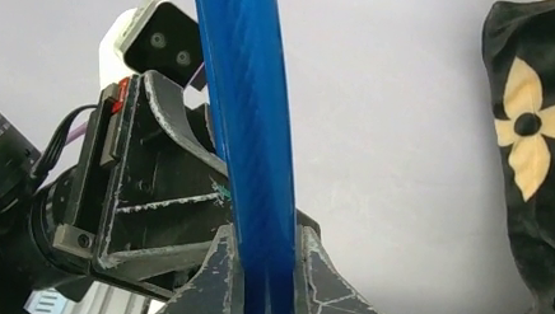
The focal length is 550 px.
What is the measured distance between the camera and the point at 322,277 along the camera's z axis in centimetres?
10.4

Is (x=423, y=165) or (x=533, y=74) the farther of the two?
(x=423, y=165)

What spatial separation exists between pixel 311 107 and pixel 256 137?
53.5 cm

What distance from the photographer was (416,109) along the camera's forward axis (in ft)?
2.065

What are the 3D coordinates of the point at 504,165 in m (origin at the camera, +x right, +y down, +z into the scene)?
(0.254, 0.010, 0.613)

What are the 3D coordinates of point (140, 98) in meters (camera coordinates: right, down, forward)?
(-0.065, -0.028, 0.261)

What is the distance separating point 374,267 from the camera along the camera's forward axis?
742 mm

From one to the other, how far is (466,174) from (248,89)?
0.623m

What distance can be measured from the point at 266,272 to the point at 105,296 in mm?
626

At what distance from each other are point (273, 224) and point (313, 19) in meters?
0.501

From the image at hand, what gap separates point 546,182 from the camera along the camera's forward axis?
1.911 ft

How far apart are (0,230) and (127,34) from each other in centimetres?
12.4

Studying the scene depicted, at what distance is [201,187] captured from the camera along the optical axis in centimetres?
23.0

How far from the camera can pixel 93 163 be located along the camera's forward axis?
0.248m

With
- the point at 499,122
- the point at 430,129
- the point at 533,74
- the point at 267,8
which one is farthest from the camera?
the point at 430,129

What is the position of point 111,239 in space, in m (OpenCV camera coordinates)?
(-0.067, 0.034, 0.223)

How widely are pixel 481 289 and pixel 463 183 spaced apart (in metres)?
0.181

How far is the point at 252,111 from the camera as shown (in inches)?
3.78

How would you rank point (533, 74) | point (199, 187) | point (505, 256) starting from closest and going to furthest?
point (199, 187)
point (533, 74)
point (505, 256)

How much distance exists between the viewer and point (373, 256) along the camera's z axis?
733 millimetres

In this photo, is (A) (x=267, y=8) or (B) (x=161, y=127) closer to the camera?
(A) (x=267, y=8)

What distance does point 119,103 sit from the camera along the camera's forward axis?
26.5 centimetres

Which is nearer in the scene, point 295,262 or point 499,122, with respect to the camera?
point 295,262
